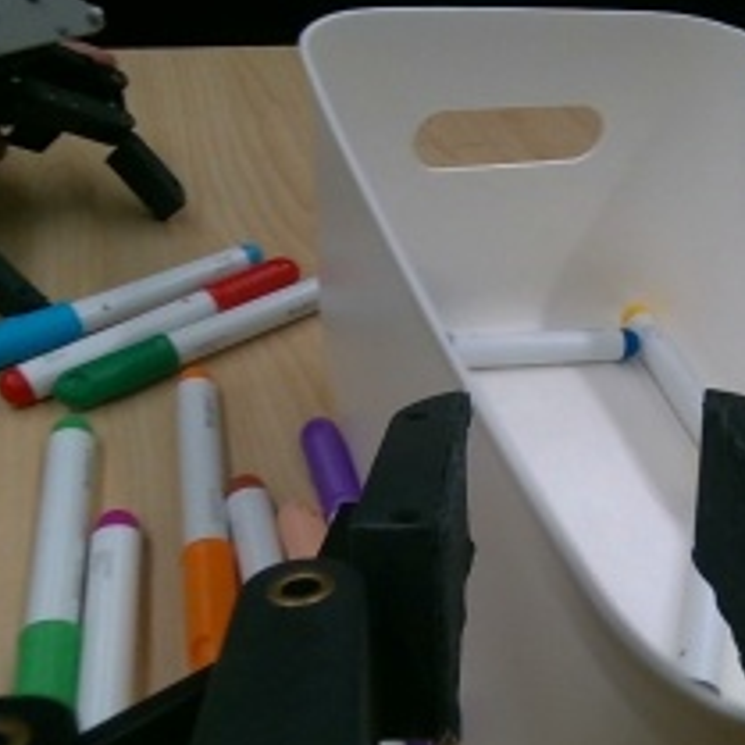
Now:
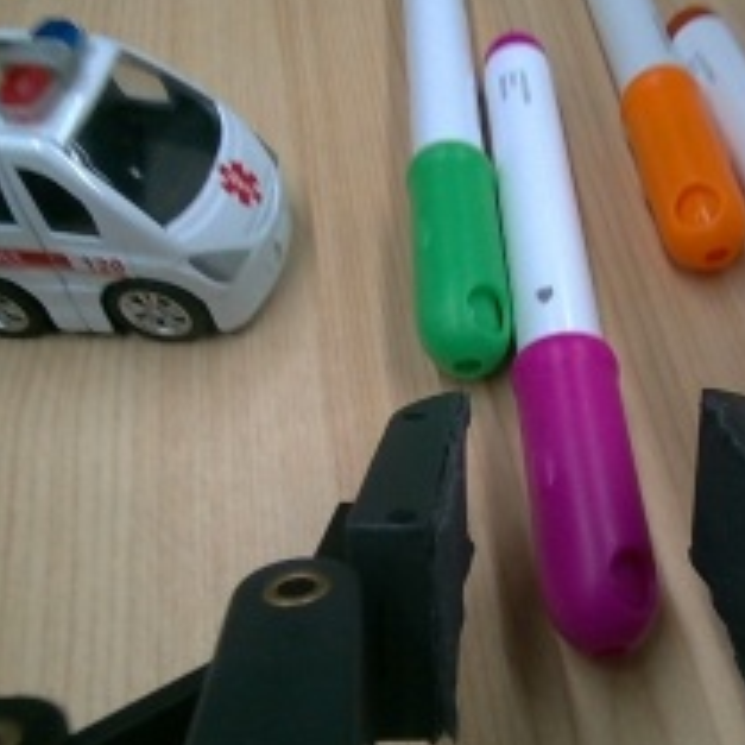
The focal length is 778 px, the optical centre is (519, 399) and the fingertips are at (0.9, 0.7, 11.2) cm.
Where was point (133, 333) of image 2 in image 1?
out of view
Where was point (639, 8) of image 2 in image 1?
[206, 483]
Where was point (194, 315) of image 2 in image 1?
out of view
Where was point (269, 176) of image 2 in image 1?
out of view
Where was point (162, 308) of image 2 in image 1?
out of view
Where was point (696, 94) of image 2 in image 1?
[229, 554]
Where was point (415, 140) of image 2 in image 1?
[29, 611]
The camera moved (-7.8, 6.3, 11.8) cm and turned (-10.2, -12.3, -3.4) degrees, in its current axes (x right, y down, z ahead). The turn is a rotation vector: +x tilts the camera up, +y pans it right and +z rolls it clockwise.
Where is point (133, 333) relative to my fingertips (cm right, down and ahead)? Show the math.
In image 1: out of view, so can't triangulate
Depth ≈ 13.8 cm
Right of the camera = (x − centre x) × depth ÷ focal length = (133 − 519) × 13.8 ÷ 778 = -6.8 cm
Down from the camera = (y − centre y) × depth ÷ focal length = (333 − 399) × 13.8 ÷ 778 = -1.2 cm
From the fingertips = (right, down, depth) − fingertips = (-6.8, -1.2, 13.8) − (0.9, 0.7, 11.2) = (-7.7, -1.9, 2.6) cm
If I closed now, would that point be between the fingertips? no
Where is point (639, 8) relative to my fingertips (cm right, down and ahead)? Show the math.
In image 1: (206, 483)
Lens distortion: small
Without the rotation = (206, 483) rotated by (10.2, 12.3, 3.4) degrees = (388, 330)
Parallax in y = 330 − 8 = 322 px
Pixels from centre = 330 − 399 = -69 px
Depth = (focal length × move down − pixels from centre × move ahead) ÷ parallax = (778 × 6.3 − (-69) × 11.8) ÷ 322 = (4901.4 − (-814.2)) ÷ 322 = 5715.6 ÷ 322 = 17.8 cm
Right of the camera = (x − centre x) × depth ÷ focal length = (639 − 519) × 17.8 ÷ 778 = 2.7 cm
Down from the camera = (y − centre y) × depth ÷ focal length = (8 − 399) × 17.8 ÷ 778 = -8.9 cm
From the fingertips = (right, down, depth) − fingertips = (2.7, -8.9, 17.8) − (0.9, 0.7, 11.2) = (1.8, -9.6, 6.6) cm
If I closed now, would that point be between the fingertips? no
